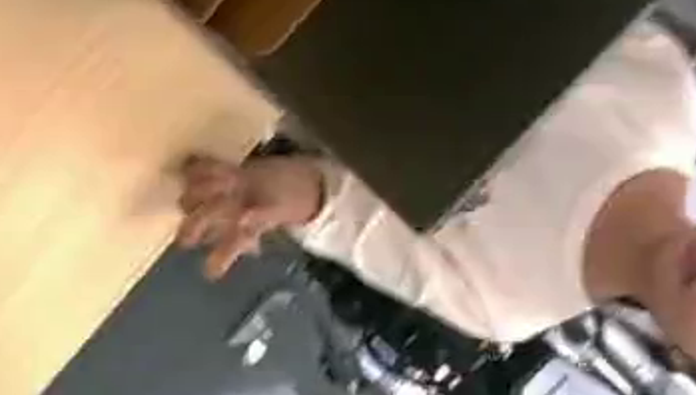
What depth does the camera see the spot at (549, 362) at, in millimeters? About 2216 millimeters
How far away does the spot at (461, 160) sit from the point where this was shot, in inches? About 14.9 inches
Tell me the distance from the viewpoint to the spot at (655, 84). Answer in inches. About 40.6 inches
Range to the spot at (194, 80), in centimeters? About 62.5 centimeters
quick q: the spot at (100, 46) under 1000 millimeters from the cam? Yes
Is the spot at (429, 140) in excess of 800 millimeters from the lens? No
